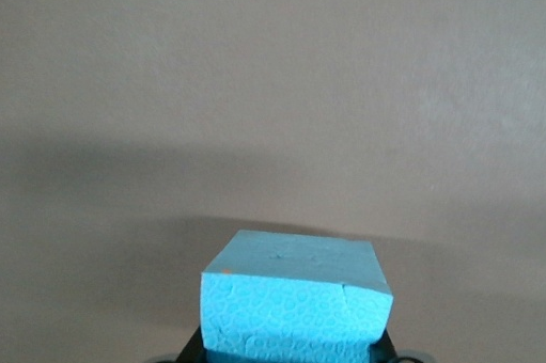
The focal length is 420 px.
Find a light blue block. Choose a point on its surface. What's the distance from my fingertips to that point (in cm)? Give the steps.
Where the fingertips would meet: at (293, 326), depth: about 16.4 cm
Light blue block: at (295, 306), depth: about 11.9 cm
Forward = object depth - fingertip depth = 11.9 - 16.4 = -4.5 cm
Right of the fingertips: about 0.3 cm
Down from the fingertips: about -2.2 cm
Straight-line distance = sqrt(forward^2 + right^2 + down^2) = sqrt((-4.5)^2 + 0.3^2 + (-2.2)^2) = 5.0 cm
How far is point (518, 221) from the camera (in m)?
0.236
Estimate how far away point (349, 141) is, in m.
0.232
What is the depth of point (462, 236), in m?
0.237
